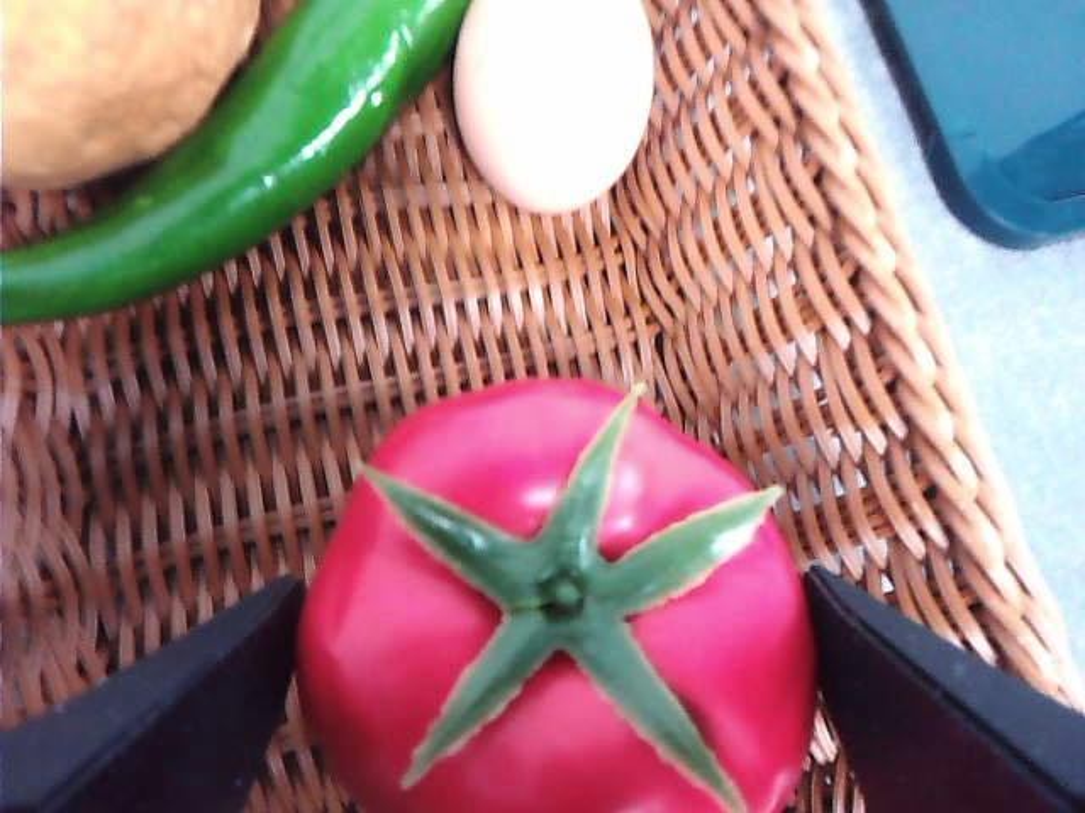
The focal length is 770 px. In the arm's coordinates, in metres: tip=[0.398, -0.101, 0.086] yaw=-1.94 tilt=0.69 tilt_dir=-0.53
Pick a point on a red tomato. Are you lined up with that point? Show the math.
Red tomato: pixel (560, 629)
Going straight down, the gripper lands at: (561, 592)
Offset right in the image ≈ -0.004 m
Offset up in the image ≈ -0.006 m
Image right, in the arm's axes = (cos(yaw), sin(yaw)) = (cos(-1.94), sin(-1.94)) = (-0.361, -0.933)
Image up, in the arm's axes = (-sin(yaw), cos(yaw)) = (0.933, -0.361)
Move = offset right × image right + offset up × image up = -0.004 × (-0.361, -0.933) + (-0.006) × (0.933, -0.361) = (-0.004, 0.006) m
Goal = tip + move = (0.398, -0.101) + (-0.004, 0.006) = (0.394, -0.095) m
Distance to move = √((-0.004)² + 0.006²) = 0.007 m
Lined up (within 0.02 m)? 0.007 < 0.02, so yes
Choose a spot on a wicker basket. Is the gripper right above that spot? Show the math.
Wicker basket: pixel (729, 305)
Going straight down, the gripper lands at: (561, 592)
Offset right in the image ≈ 0.041 m
Offset up in the image ≈ 0.064 m
Image right, in the arm's axes = (cos(yaw), sin(yaw)) = (cos(-1.94), sin(-1.94)) = (-0.361, -0.933)
Image up, in the arm's axes = (-sin(yaw), cos(yaw)) = (0.933, -0.361)
Move = offset right × image right + offset up × image up = 0.041 × (-0.361, -0.933) + 0.064 × (0.933, -0.361) = (0.045, -0.061) m
Goal = tip + move = (0.398, -0.101) + (0.045, -0.061) = (0.443, -0.162) m
Distance to move = √(0.045² + (-0.061)²) = 0.076 m
Lined up (within 0.02 m)? 0.076 ≥ 0.02, so no
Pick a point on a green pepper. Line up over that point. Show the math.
Green pepper: pixel (239, 161)
Going straight down, the gripper lands at: (561, 592)
Offset right in the image ≈ -0.063 m
Offset up in the image ≈ 0.087 m
Image right, in the arm's axes = (cos(yaw), sin(yaw)) = (cos(-1.94), sin(-1.94)) = (-0.361, -0.933)
Image up, in the arm's axes = (-sin(yaw), cos(yaw)) = (0.933, -0.361)
Move = offset right × image right + offset up × image up = -0.063 × (-0.361, -0.933) + 0.087 × (0.933, -0.361) = (0.104, 0.027) m
Goal = tip + move = (0.398, -0.101) + (0.104, 0.027) = (0.502, -0.074) m
Distance to move = √(0.104² + 0.027²) = 0.107 m
Already lined up (within 0.02 m)? 0.107 ≥ 0.02, so no
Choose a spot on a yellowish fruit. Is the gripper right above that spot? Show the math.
Yellowish fruit: pixel (111, 77)
Going straight down, the gripper lands at: (561, 592)
Offset right in the image ≈ -0.077 m
Offset up in the image ≈ 0.084 m
Image right, in the arm's axes = (cos(yaw), sin(yaw)) = (cos(-1.94), sin(-1.94)) = (-0.361, -0.933)
Image up, in the arm's axes = (-sin(yaw), cos(yaw)) = (0.933, -0.361)
Move = offset right × image right + offset up × image up = -0.077 × (-0.361, -0.933) + 0.084 × (0.933, -0.361) = (0.106, 0.042) m
Goal = tip + move = (0.398, -0.101) + (0.106, 0.042) = (0.504, -0.059) m
Distance to move = √(0.106² + 0.042²) = 0.114 m
Lined up (within 0.02 m)? 0.114 ≥ 0.02, so no
